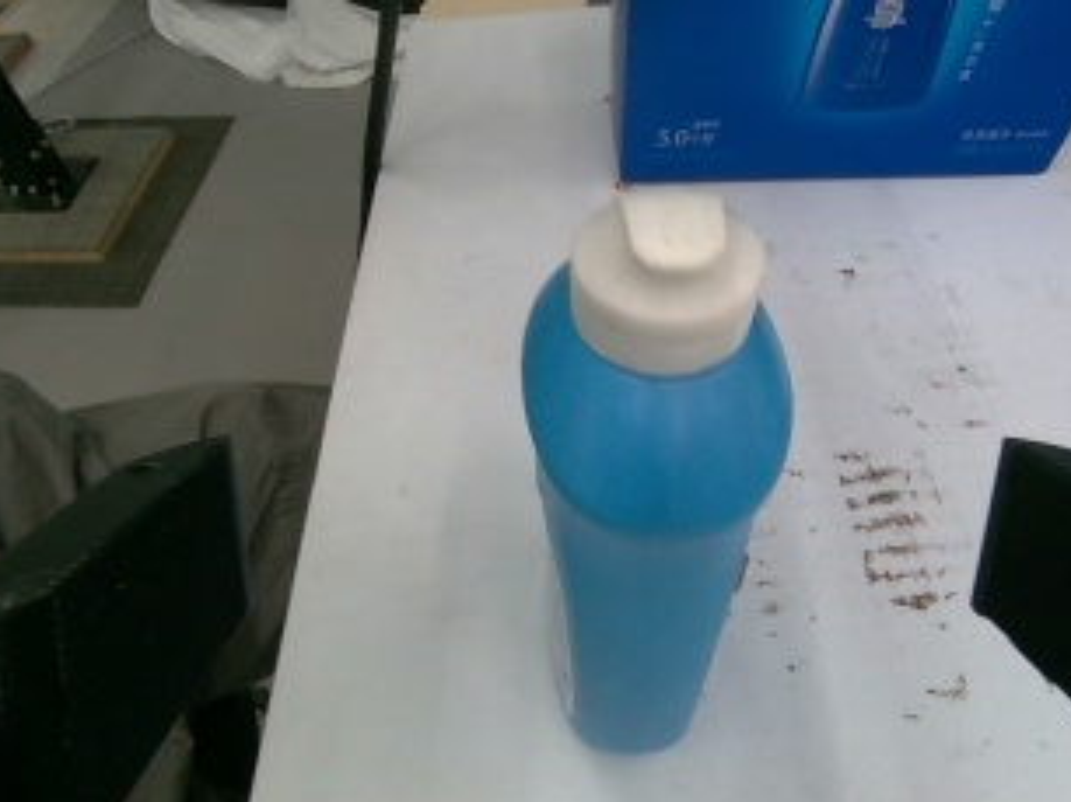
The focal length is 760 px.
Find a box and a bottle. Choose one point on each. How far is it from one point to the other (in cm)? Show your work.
Box: pixel (768, 89), depth ≈ 39.5 cm
Bottle: pixel (656, 362), depth ≈ 12.6 cm
Gap in the image plane ≈ 19.1 cm
Depth gap = 39.5 − 12.6 = 26.9 cm
Straight-line distance = √(gap in the image plane² + depth gap²) = √(19.1² + 26.9²) = 33.0 cm
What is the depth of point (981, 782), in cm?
24.5
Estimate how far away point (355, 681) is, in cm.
27.6
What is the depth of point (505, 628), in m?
0.285
